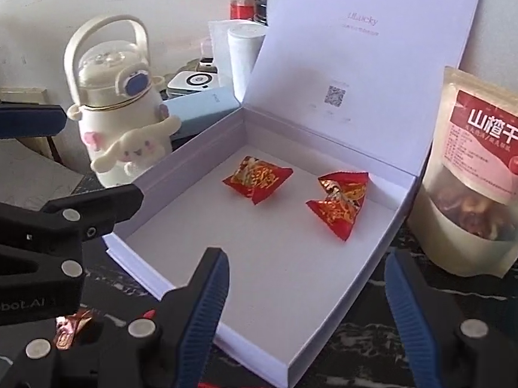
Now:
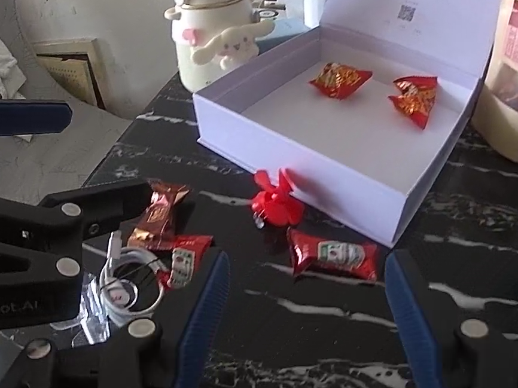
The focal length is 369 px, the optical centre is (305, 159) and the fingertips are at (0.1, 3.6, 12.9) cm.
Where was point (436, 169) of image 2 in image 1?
[354, 295]
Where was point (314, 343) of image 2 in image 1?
out of view
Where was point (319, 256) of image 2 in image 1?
out of view
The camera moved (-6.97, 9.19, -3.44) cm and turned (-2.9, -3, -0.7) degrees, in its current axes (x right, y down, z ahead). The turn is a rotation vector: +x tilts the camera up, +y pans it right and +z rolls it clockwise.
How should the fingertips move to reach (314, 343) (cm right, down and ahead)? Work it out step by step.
Same point in image 1: out of view, so can't triangulate
Depth ≈ 22.1 cm
Right of the camera ≈ 0.6 cm
Down from the camera ≈ 12.1 cm
From the fingertips = (right, down, depth) − fingertips = (0.6, 12.1, 22.1) − (0.1, 3.6, 12.9) = (0.5, 8.5, 9.2) cm
Between the fingers? no
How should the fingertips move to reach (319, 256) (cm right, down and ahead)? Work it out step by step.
Same point in image 1: out of view, so can't triangulate
Depth ≈ 25.5 cm
Right of the camera ≈ 1.0 cm
Down from the camera ≈ 6.9 cm
From the fingertips = (right, down, depth) − fingertips = (1.0, 6.9, 25.5) − (0.1, 3.6, 12.9) = (0.9, 3.3, 12.6) cm
Between the fingers? no
